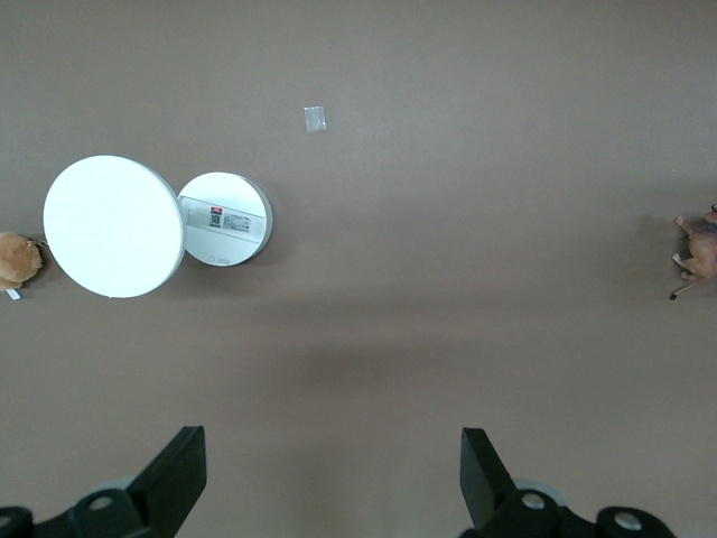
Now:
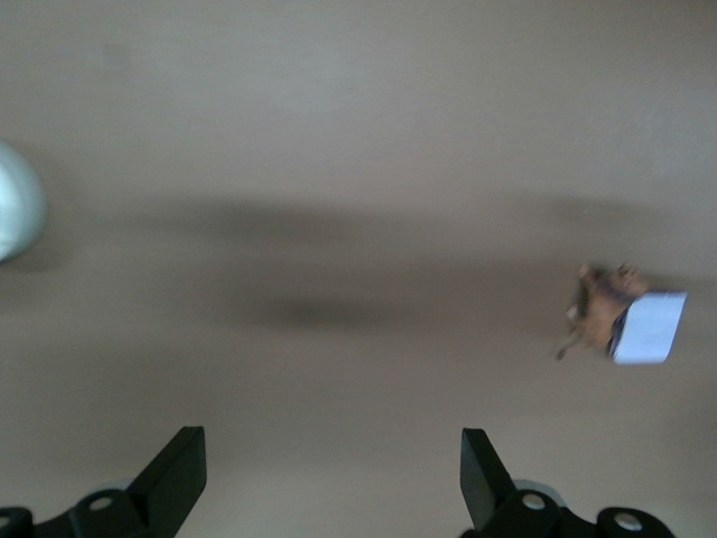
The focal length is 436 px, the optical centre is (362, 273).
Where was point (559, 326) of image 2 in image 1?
[667, 272]
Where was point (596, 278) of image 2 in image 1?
[691, 224]
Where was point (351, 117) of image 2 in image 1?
[472, 127]
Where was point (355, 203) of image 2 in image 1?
[482, 189]
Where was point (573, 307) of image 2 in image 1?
[676, 253]
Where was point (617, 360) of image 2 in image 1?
out of view
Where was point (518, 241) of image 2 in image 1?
[616, 202]
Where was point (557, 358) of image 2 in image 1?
[671, 299]
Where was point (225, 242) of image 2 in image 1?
[391, 229]
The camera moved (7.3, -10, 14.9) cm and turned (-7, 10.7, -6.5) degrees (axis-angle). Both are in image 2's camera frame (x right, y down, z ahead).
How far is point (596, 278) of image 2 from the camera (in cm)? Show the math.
Same point in image 1: (691, 224)
Lens distortion: small
Without the rotation = (691, 224) rotated by (7, -10.7, 6.5) degrees = (587, 208)
Shift in y = 208 - 278 = -70 px
Pixels from centre = 208 - 273 = -65 px
Depth = (focal length * move down - pixels from centre * move ahead) / shift = (436 * (-10) - (-65) * 14.9) / (-70) = (-4360 - (-968.5)) / (-70) = -3391.5 / (-70) = 48.5 cm
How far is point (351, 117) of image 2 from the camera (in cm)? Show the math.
Same point in image 1: (472, 127)
Lens distortion: small
Without the rotation = (472, 127) rotated by (7, -10.7, 6.5) degrees = (411, 80)
Shift in x = 411 - 351 = 60 px
Pixels from centre = 411 - 362 = 49 px
Depth = (focal length * move right - pixels from centre * move ahead) / shift = (436 * 7.3 - 49 * 14.9) / 60 = (3182.8 - 730.1) / 60 = 2452.7 / 60 = 40.9 cm
